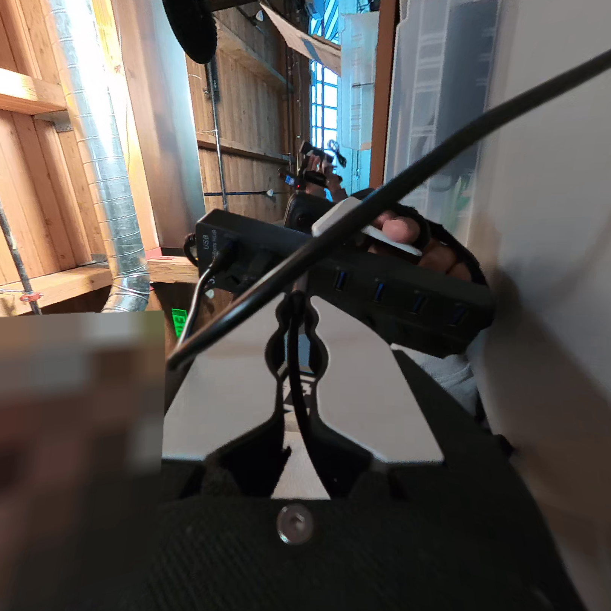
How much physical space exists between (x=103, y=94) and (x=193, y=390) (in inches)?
101.15

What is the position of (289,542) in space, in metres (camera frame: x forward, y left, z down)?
(0.048, 0.003, 0.039)

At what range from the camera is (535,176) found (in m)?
0.19

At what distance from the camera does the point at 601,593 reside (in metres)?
0.10

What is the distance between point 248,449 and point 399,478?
3.2 cm

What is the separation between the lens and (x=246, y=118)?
16.136 ft

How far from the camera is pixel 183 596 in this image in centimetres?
4.1

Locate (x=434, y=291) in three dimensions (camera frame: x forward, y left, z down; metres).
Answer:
(0.172, -0.071, -0.007)

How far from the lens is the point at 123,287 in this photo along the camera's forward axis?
2.21 metres

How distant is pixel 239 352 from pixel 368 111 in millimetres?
929

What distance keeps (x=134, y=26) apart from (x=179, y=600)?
316.4cm

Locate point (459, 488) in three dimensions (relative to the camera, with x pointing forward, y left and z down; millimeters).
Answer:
(60, -30, 36)

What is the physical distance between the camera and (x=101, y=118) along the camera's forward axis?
190.7 centimetres

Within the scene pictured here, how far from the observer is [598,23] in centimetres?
13.9

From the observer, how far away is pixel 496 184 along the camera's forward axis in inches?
10.88

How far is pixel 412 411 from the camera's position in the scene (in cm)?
7.5

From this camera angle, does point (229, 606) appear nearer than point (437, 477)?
Yes

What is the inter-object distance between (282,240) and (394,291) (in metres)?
0.07

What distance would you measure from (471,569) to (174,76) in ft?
9.57
